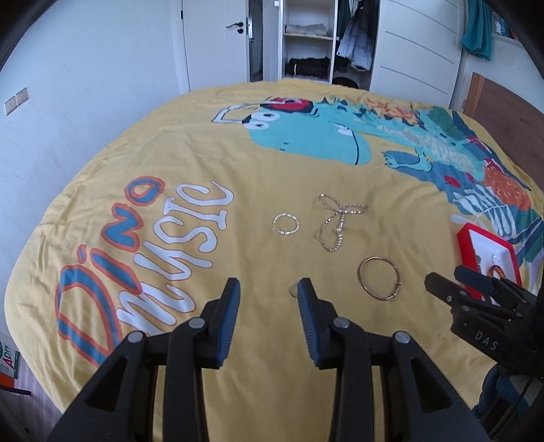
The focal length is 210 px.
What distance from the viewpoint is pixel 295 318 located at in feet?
0.729

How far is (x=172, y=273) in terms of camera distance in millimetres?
246

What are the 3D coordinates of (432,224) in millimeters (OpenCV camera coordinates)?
(312, -9, 308)

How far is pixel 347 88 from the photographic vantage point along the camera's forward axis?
89.5 centimetres

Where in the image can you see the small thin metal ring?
(293, 290)

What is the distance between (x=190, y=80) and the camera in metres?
1.707

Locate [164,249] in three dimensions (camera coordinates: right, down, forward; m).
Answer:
(-0.149, 0.029, 0.270)

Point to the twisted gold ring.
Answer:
(286, 224)

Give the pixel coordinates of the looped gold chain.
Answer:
(337, 223)

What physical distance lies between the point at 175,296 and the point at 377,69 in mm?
1656

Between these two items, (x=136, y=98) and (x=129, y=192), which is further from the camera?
(x=136, y=98)

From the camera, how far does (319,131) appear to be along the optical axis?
1.689ft

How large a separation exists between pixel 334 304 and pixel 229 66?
195.4 centimetres

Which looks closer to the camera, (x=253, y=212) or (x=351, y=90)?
(x=253, y=212)

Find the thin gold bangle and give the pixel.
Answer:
(380, 278)

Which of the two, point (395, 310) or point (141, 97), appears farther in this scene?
point (141, 97)

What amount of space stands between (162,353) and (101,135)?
5.664 ft

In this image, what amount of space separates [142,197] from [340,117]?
626 millimetres

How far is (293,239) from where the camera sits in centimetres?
29.5

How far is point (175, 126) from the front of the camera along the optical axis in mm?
555

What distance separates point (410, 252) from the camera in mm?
277
